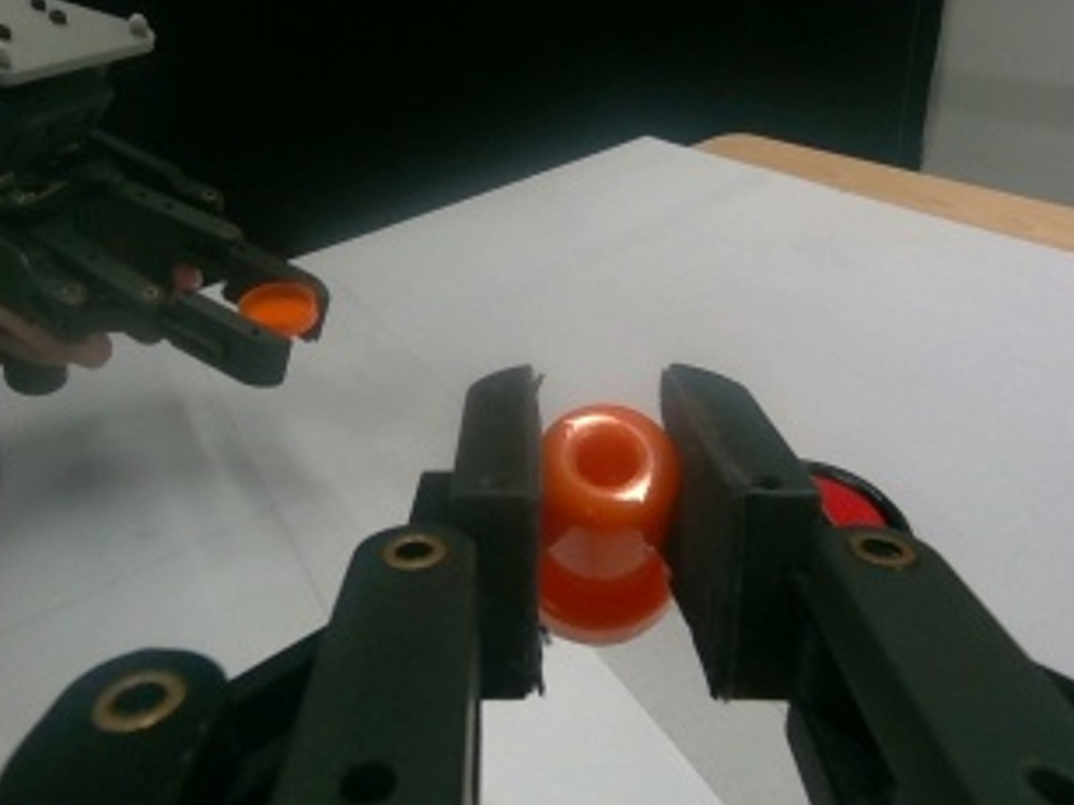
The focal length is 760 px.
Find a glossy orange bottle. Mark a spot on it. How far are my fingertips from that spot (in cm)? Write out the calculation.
Where the fingertips would meet: at (594, 432), depth ≈ 11.2 cm
Glossy orange bottle: at (610, 460), depth ≈ 8.5 cm
Ahead = object depth − fingertip depth = 8.5 − 11.2 = -2.7 cm
Right of the fingertips ≈ 0.0 cm
Down from the fingertips ≈ 0.2 cm
Total distance = √(ahead² + right² + down²) = √((-2.7)² + 0.0² + 0.2²) = 2.7 cm
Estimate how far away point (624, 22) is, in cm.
99.7
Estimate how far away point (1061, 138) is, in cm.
144.8
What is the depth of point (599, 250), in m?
0.461
